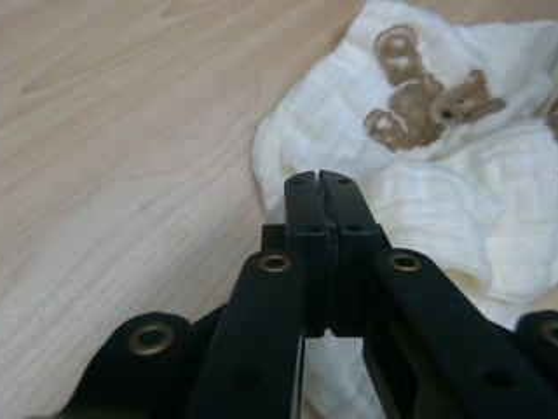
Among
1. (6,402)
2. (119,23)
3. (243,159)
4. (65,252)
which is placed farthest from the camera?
(119,23)

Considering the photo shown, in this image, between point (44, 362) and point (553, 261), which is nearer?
point (44, 362)

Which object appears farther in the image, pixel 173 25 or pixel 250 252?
pixel 173 25

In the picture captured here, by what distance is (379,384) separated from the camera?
75mm

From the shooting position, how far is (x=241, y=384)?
0.165 feet

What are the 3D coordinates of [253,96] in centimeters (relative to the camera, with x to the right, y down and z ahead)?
(-1.2, -5.4, 18.0)

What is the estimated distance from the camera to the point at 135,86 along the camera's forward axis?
173mm

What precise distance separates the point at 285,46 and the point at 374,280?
0.522 feet

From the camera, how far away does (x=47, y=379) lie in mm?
122

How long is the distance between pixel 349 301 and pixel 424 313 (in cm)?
2.5

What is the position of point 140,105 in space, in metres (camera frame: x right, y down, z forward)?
(-0.061, -0.046, 0.169)

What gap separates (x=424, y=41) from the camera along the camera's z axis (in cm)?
19.9

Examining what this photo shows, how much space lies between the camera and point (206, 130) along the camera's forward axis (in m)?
0.169

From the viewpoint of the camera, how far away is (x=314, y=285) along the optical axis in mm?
85

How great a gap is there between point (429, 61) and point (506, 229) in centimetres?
10.0

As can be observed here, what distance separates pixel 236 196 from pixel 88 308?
0.068 meters

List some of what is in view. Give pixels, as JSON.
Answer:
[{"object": "cloth", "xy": [485, 201]}]

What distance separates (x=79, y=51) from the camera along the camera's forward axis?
0.575 feet
